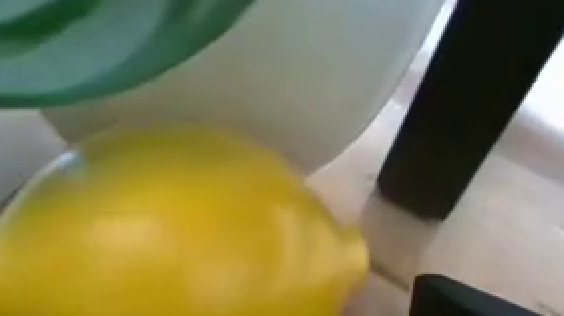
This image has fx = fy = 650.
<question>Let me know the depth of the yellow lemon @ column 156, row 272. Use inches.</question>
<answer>about 2.9 inches</answer>
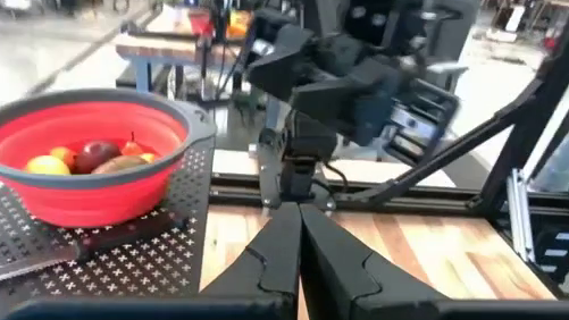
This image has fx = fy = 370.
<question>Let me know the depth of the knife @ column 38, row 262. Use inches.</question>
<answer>about 11.4 inches</answer>
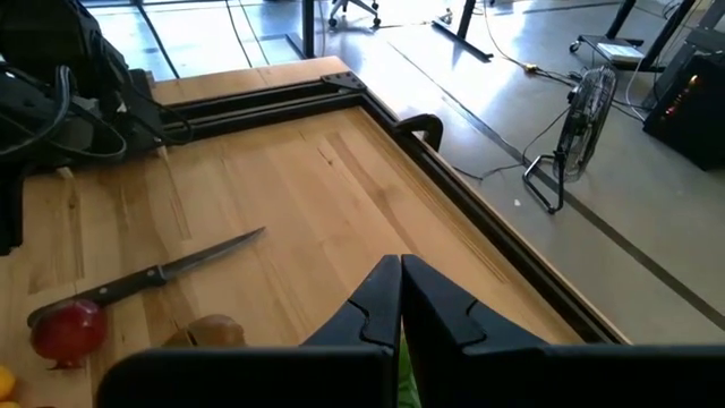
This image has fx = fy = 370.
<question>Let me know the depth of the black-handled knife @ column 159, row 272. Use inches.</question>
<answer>about 13.8 inches</answer>
